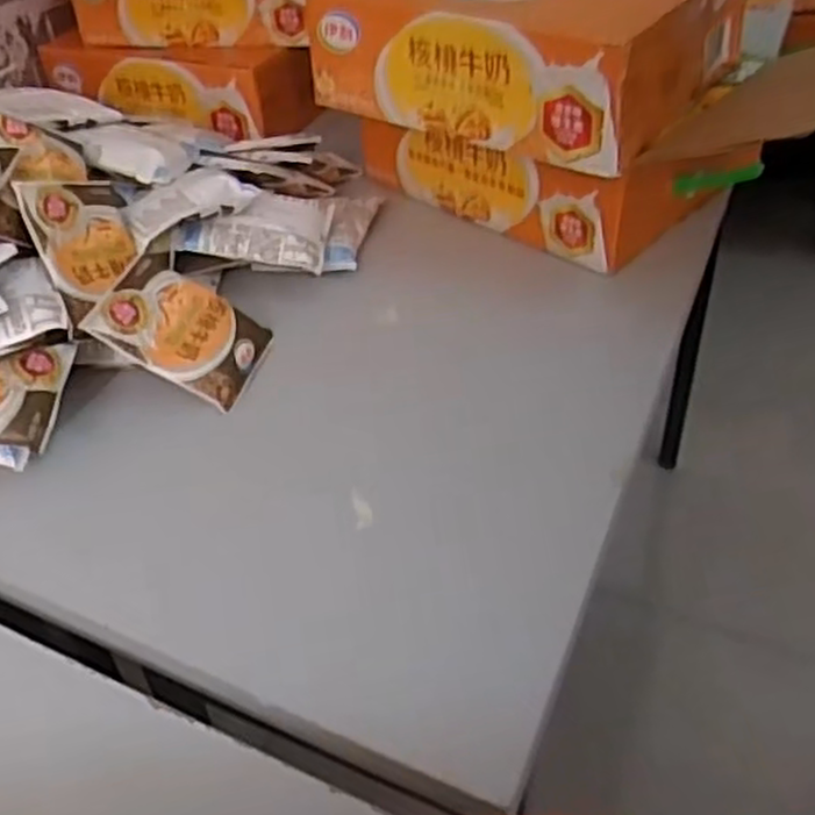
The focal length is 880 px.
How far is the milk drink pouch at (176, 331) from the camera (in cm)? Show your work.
Edge pixels: (114, 289), (249, 380)
Actual size ≈ 12.7 cm
Size in the image = √((249 − 114)² + (380 − 289)²) = 163 px
Depth = focal length × actual size ÷ size in the image = 880 × 12.7 ÷ 163 = 68.6 cm
